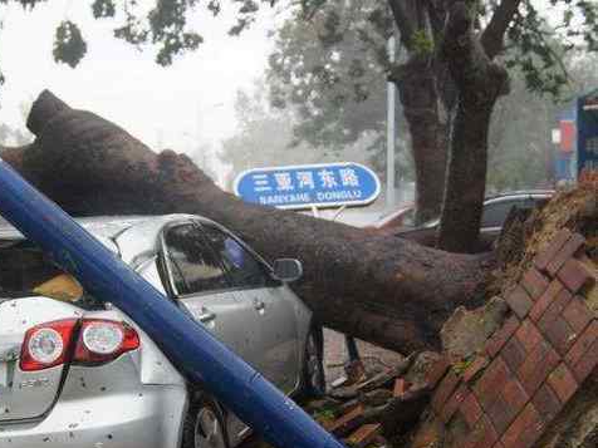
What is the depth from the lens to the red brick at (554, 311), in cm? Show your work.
Edge pixels: (568, 292), (541, 330)
Actual size across the view: about 21.8 cm
Apparent size = sqrt((568 - 541)^2 + (330 - 292)^2) = 47 px
Focal length: about 870 px
Distance = focal length * actual size / apparent size = 870 * 21.8 / 47 = 403.5 cm
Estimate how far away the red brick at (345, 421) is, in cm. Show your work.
Edge pixels: (333, 432), (360, 405)
Actual size across the view: about 23.4 cm
Apparent size = sqrt((360 - 333)^2 + (432 - 405)^2) = 38 px
Distance = focal length * actual size / apparent size = 870 * 23.4 / 38 = 535.7 cm
